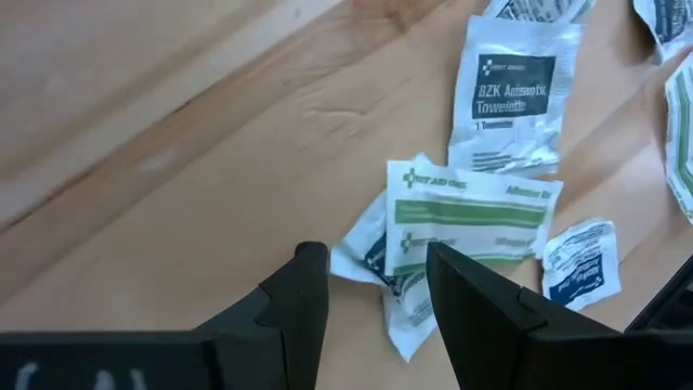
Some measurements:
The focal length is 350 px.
Input: Suppose I flip the picture like a mirror. Where does the green-striped strip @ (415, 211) land relative to the white sachet @ (580, 281): right or left?
Output: right
Input: Suppose the image is mirrored top-to-bottom; is the white sachet @ (580, 281) then positioned higher in it than the green-striped strip?
Output: yes
Input: If the camera panned right, would the green-and-white strip packet @ (480, 211)'s distance from the centre of the view grow?
Output: no
Input: Of the white sachet @ (580, 281) or the green-striped strip, which one would someone be wrong to call the one on the left in this photo?
Output: the white sachet
Input: If the photo were read like a map with north at the top, which of the white sachet @ (580, 281) or the green-and-white strip packet @ (480, 211) would be further north?
Output: the green-and-white strip packet
